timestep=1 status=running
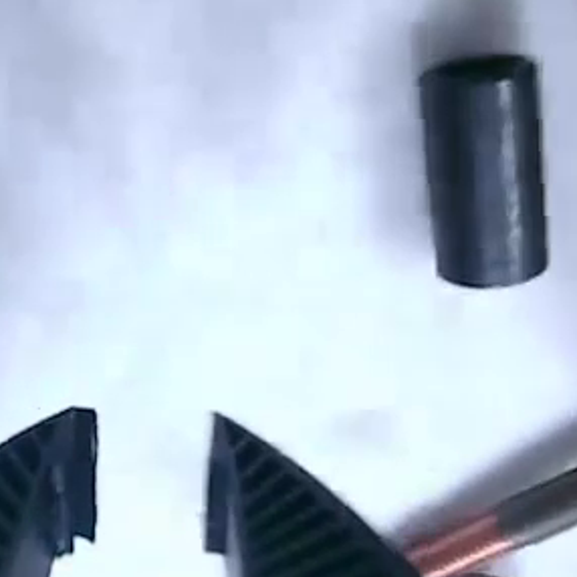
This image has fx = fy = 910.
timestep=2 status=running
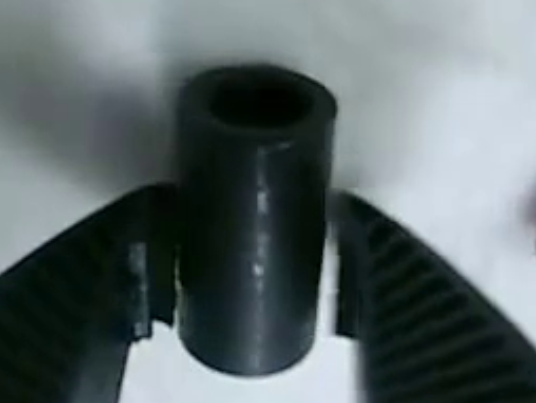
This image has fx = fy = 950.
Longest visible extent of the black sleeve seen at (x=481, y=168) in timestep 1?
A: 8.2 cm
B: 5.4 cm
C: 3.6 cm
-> C
